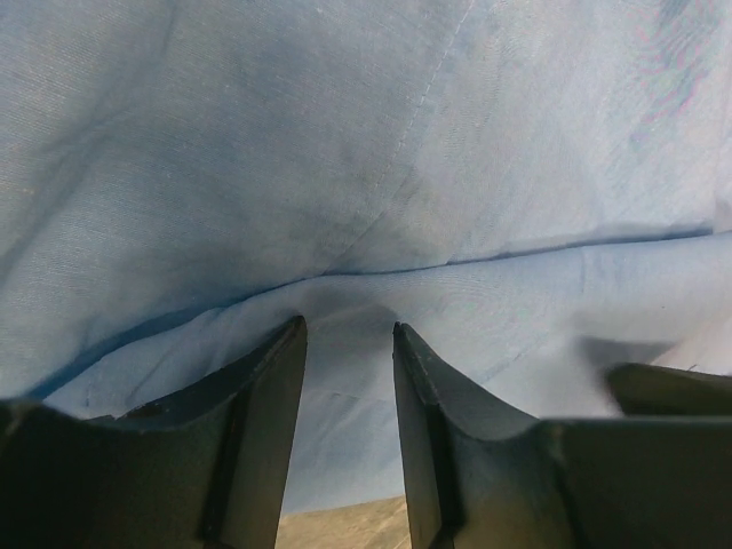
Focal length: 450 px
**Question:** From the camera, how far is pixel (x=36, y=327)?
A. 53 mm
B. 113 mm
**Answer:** B

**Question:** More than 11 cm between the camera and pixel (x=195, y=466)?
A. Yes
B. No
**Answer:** B

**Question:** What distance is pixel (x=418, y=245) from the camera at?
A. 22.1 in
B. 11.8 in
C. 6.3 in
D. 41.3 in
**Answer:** C

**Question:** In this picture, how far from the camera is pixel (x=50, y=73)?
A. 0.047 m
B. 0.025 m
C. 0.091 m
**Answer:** C

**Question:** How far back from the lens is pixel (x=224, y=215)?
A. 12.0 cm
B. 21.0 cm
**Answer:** A

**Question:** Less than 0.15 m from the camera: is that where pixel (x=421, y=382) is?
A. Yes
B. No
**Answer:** A

